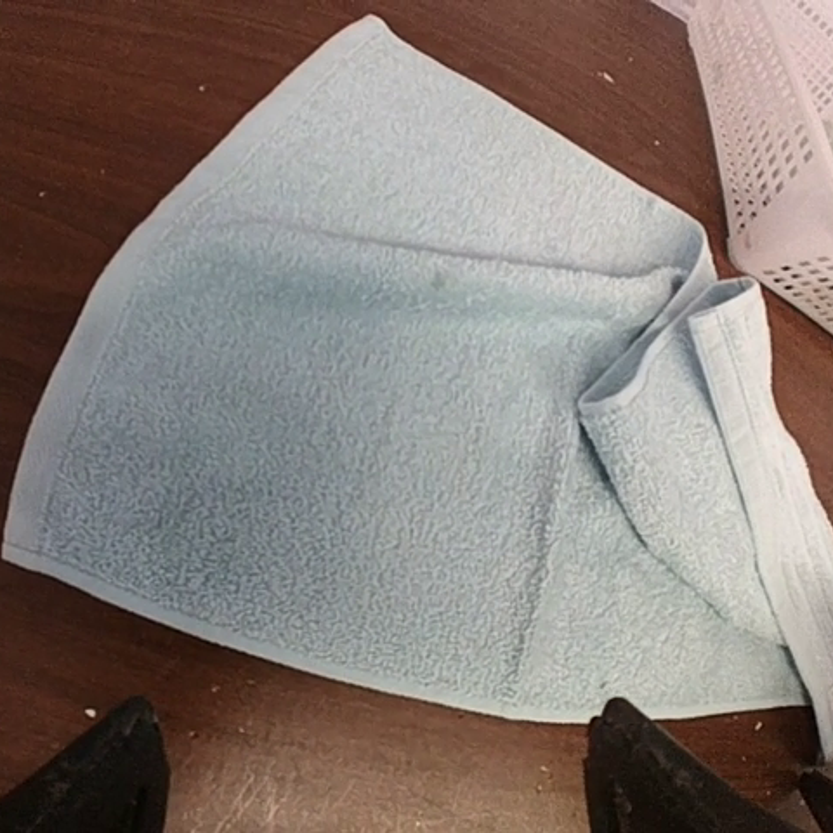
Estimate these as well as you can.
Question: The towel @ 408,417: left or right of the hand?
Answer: right

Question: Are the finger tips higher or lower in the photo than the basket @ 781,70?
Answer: lower

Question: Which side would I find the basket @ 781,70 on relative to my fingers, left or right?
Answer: right

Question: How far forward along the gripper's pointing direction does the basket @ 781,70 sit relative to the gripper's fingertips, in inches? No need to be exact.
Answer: 9 in

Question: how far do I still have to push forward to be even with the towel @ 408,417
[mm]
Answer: 132 mm

